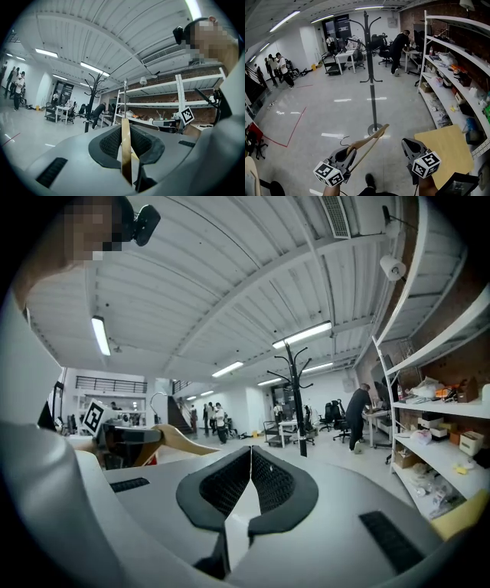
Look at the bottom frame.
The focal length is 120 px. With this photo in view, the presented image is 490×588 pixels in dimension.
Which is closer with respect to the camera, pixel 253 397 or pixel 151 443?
pixel 151 443

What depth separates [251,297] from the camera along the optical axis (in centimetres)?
149.0

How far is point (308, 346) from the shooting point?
10.319 ft

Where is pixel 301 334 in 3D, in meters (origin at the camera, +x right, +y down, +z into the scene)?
(0.989, -1.041, 1.934)

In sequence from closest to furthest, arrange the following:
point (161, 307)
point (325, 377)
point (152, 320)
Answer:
point (161, 307)
point (152, 320)
point (325, 377)

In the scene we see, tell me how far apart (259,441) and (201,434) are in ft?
9.530

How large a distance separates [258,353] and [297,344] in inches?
45.32

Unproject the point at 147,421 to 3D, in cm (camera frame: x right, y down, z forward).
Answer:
(-299.0, 91.4, 268.2)

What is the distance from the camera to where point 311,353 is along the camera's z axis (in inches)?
142.36

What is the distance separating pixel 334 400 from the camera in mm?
3039

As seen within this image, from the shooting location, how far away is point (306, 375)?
5.245m

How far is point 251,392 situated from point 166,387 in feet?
14.084

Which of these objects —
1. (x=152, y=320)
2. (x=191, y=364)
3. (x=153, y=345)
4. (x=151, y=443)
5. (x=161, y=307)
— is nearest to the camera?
(x=151, y=443)

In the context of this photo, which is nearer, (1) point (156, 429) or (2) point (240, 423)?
(1) point (156, 429)

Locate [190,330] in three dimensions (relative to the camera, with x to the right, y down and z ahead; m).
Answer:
(-1.191, -1.214, 2.031)

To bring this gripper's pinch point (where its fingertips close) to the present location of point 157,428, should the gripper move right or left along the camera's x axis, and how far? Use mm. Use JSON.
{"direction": "left", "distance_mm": 185}

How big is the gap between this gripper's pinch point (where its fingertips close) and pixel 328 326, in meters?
2.409

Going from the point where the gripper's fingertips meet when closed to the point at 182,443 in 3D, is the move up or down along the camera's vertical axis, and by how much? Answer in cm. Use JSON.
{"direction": "down", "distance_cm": 5.3}

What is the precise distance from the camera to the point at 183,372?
386.0 centimetres

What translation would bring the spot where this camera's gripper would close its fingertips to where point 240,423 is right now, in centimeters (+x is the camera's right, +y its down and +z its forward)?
(-41.1, 146.8, 501.3)

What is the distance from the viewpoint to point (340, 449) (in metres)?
2.201

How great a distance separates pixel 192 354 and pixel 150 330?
1.266 meters

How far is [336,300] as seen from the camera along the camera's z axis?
145.2 centimetres

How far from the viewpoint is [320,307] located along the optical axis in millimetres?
1659

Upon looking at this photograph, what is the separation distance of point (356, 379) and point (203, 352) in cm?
606.1

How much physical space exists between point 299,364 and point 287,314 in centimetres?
303.8
